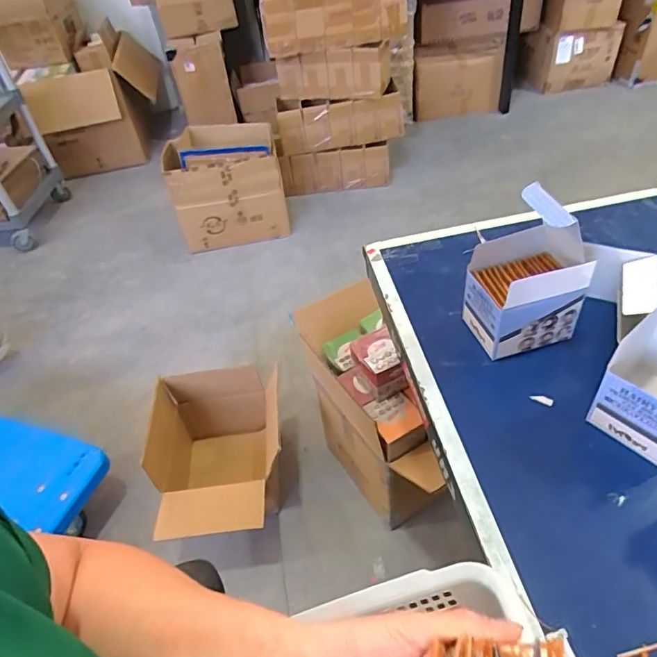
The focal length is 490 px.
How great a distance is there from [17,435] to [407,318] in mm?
1227

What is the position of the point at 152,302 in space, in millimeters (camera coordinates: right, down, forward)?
(-708, -105, 1990)

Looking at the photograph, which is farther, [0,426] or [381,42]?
[381,42]

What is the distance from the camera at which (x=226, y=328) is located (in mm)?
1896

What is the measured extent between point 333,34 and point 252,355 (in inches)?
53.75

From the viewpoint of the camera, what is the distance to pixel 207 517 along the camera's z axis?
1.113 m

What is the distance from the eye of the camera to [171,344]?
1844mm

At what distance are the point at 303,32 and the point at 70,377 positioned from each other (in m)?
1.644

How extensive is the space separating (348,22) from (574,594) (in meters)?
2.183

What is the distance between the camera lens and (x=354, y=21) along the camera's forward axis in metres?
1.978

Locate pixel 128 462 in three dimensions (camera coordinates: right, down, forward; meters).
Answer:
(-0.592, 0.395, 1.461)

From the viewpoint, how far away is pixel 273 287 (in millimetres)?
2038

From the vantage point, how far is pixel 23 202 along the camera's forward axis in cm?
231.7

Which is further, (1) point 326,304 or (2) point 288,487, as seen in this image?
(2) point 288,487

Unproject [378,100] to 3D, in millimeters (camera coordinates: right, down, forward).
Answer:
(219, -1005, 2179)

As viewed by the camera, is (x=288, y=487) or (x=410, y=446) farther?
(x=288, y=487)

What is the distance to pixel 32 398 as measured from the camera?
69.56 inches

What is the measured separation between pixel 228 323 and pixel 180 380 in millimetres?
618

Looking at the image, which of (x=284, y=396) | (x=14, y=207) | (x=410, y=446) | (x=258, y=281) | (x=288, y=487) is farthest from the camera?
(x=14, y=207)

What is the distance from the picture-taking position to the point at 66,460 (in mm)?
1270

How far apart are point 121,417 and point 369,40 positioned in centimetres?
177.1

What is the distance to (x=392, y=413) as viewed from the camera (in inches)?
39.31

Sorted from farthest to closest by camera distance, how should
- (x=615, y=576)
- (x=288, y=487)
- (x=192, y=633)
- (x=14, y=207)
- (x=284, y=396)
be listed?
1. (x=14, y=207)
2. (x=284, y=396)
3. (x=288, y=487)
4. (x=615, y=576)
5. (x=192, y=633)
